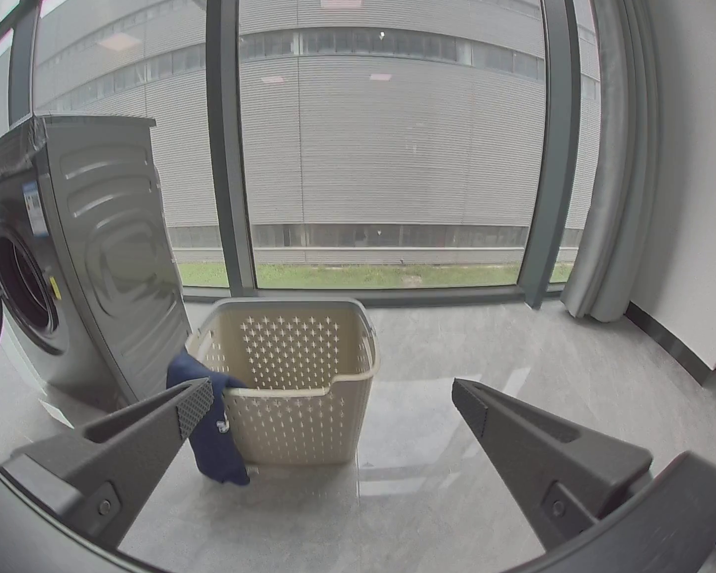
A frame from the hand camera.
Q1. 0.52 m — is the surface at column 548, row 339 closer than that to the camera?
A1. No.

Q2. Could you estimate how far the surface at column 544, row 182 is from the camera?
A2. Roughly 1.079 m.

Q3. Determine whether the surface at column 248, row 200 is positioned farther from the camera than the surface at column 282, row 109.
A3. Yes.

